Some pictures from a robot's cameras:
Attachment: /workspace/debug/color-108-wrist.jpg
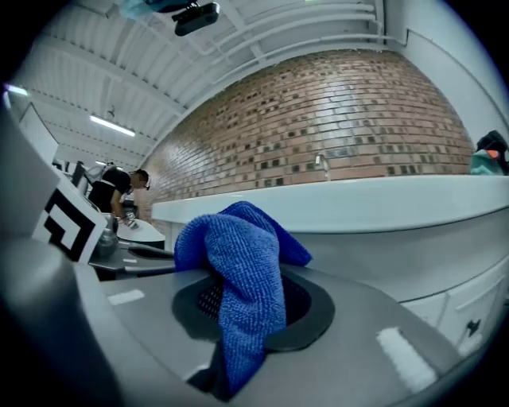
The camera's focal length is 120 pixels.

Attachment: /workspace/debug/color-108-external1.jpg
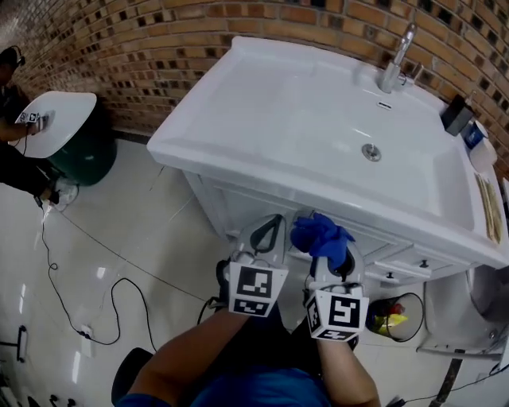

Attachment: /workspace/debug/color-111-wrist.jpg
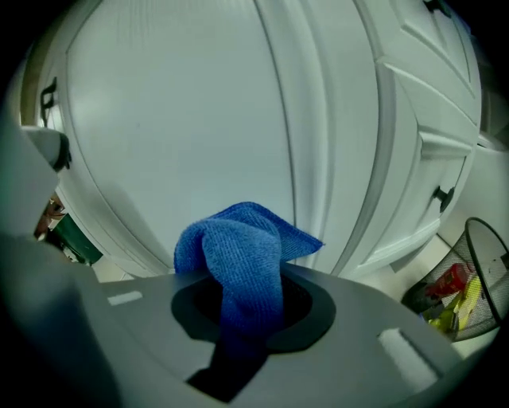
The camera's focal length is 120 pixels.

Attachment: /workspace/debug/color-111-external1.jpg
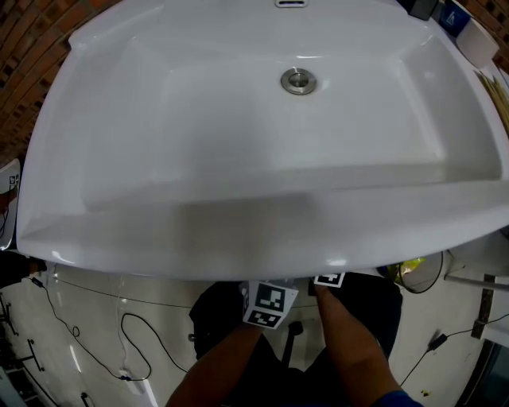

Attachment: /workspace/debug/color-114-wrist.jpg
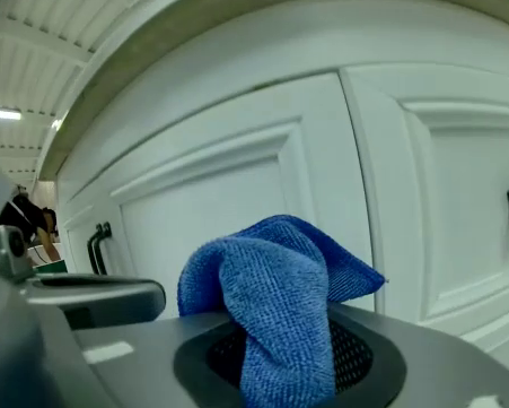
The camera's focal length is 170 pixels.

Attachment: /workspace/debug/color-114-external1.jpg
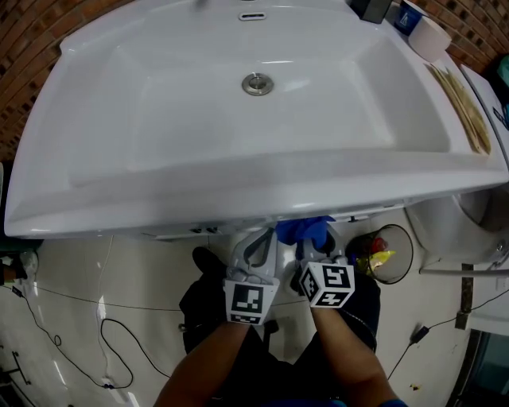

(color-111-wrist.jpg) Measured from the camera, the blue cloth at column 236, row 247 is 7.1cm away.
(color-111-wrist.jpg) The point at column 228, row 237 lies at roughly 7.4cm from the camera.
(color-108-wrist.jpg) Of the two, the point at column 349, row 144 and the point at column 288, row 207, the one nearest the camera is the point at column 288, row 207.
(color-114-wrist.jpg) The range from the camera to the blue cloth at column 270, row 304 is 6.0cm.
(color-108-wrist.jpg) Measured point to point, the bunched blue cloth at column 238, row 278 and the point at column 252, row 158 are 77.6cm apart.
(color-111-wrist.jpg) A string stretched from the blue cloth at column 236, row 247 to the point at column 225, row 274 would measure 1.9cm.
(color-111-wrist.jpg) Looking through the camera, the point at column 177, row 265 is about 8.6cm away.
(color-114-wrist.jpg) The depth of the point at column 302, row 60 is 9.9cm.
